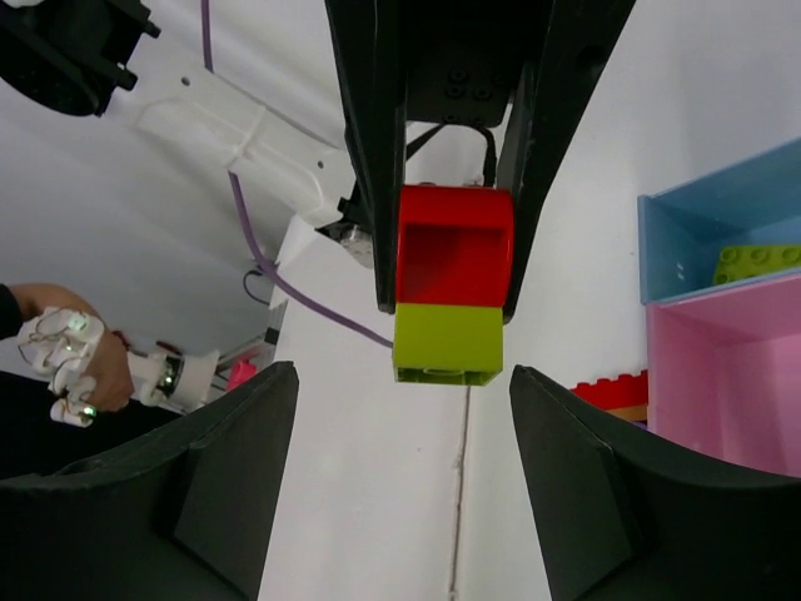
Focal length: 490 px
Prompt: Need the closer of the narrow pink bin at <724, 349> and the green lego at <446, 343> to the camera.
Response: That's the green lego.

